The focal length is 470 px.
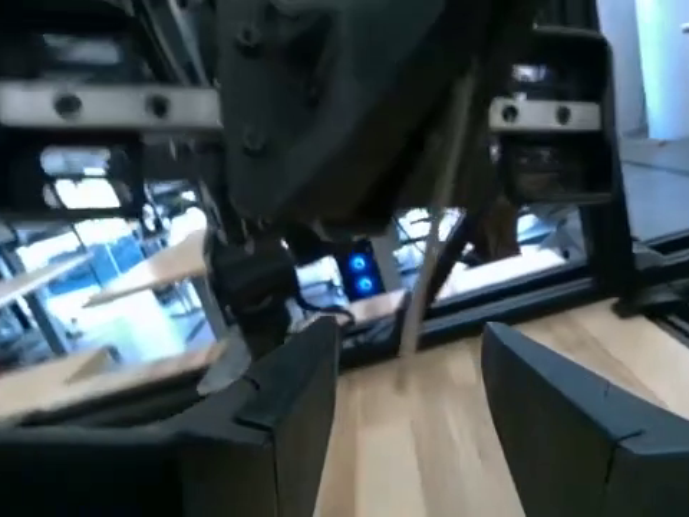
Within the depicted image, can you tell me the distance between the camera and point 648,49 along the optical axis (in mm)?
3128

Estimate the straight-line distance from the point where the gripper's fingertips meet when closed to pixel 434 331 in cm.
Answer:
38.0

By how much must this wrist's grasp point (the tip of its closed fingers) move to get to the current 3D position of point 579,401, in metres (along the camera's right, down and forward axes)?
(0.018, 0.001, -0.043)

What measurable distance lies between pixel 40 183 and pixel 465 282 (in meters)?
0.503

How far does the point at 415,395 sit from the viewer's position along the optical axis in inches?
16.23

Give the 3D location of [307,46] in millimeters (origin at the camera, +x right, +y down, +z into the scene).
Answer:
(-9, -51, 113)

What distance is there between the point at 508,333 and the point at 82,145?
11.8 cm

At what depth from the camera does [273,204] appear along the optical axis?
0.383 feet

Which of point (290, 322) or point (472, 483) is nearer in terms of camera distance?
point (472, 483)

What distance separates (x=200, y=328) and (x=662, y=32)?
12.126 feet

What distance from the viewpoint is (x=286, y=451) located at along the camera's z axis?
6.2 cm

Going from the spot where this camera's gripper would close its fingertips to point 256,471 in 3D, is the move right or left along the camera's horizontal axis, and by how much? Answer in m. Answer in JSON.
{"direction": "left", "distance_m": 0.026}

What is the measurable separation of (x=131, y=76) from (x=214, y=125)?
28mm

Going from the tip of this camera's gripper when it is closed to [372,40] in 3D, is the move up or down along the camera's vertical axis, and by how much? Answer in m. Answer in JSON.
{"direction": "up", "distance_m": 0.061}

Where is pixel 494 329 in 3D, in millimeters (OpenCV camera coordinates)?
(32, 15, 96)

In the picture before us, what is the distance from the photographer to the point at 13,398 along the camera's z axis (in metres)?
0.768

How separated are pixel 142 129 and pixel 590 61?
0.484ft

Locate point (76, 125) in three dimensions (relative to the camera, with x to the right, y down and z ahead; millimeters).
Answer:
(-67, -34, 121)

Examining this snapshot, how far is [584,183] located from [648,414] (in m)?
0.124

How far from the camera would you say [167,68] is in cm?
13.0

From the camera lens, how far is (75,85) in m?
0.123

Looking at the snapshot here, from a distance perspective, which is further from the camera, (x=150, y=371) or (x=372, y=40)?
(x=150, y=371)

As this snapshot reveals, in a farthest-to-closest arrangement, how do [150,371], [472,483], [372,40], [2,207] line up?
[150,371] → [472,483] → [2,207] → [372,40]

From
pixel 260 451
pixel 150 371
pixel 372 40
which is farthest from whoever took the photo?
pixel 150 371

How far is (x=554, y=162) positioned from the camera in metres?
0.163

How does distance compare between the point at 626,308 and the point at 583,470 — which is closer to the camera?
the point at 583,470

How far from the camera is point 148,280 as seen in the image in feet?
6.354
